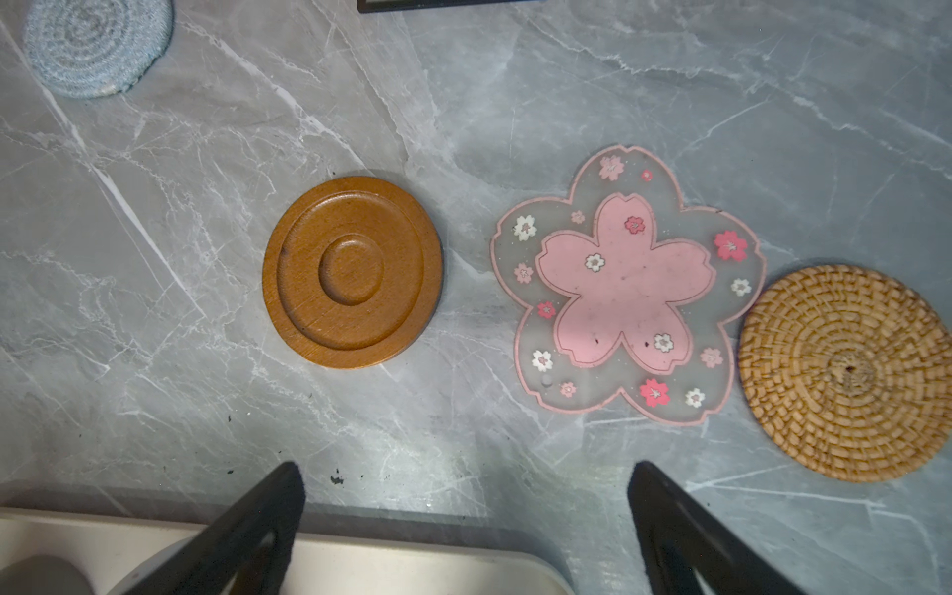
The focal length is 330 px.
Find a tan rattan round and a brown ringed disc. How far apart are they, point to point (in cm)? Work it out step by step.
Tan rattan round: at (844, 373), depth ~ 17.9 cm
Brown ringed disc: at (353, 271), depth ~ 20.6 cm
Gap across the image ~ 27.7 cm
Depth gap = 20.6 - 17.9 = 2.7 cm
Straight-line distance = sqrt(gap across the image**2 + depth gap**2) = sqrt(27.7**2 + 2.7**2) = 27.8 cm
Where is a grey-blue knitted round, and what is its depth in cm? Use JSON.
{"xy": [97, 43], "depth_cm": 23.6}
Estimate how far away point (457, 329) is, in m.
0.201
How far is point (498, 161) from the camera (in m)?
0.212
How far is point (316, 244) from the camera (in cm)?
20.5
